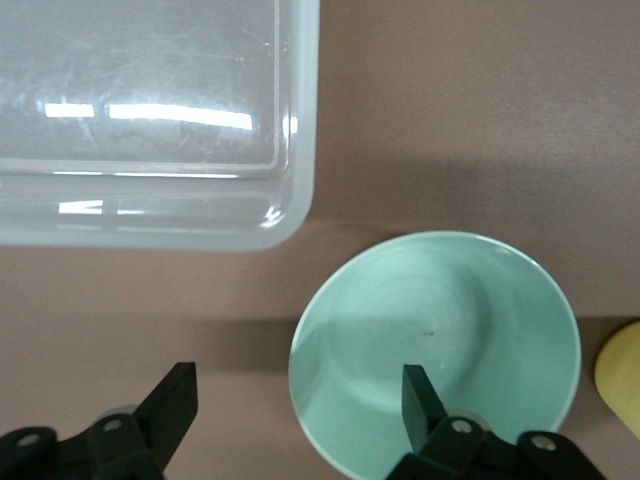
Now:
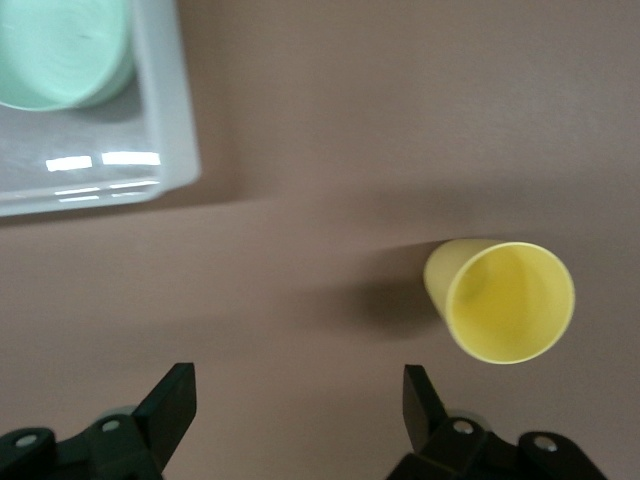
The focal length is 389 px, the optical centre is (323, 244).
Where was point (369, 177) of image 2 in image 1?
[547, 210]
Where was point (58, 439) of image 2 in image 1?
on the gripper
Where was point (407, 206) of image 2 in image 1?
[591, 260]
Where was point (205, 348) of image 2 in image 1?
[258, 423]
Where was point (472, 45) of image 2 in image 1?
out of view
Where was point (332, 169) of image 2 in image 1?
[495, 191]
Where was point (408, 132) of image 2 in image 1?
[621, 150]
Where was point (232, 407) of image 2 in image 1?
out of view
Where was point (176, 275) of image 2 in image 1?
[231, 317]
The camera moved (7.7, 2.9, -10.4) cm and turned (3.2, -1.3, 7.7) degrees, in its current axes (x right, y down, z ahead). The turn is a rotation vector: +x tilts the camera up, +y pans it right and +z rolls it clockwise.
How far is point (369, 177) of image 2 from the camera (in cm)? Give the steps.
Same point in image 1: (547, 210)
Lens distortion: small
Corrected for the turn = (547, 210) rotated by (-3.2, 1.3, -7.7) degrees = (552, 201)
Disparity in x = 552 - 369 = 183 px
Pixels from centre = 552 - 323 = 229 px
Depth = (focal length * move right - pixels from centre * move ahead) / disparity = (389 * 7.7 - 229 * (-10.4)) / 183 = (2995.3 - (-2381.6)) / 183 = 5376.9 / 183 = 29.4 cm
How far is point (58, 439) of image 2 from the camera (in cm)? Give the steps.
Same point in image 1: it moves with the camera, so can't triangulate
Depth: about 31.6 cm
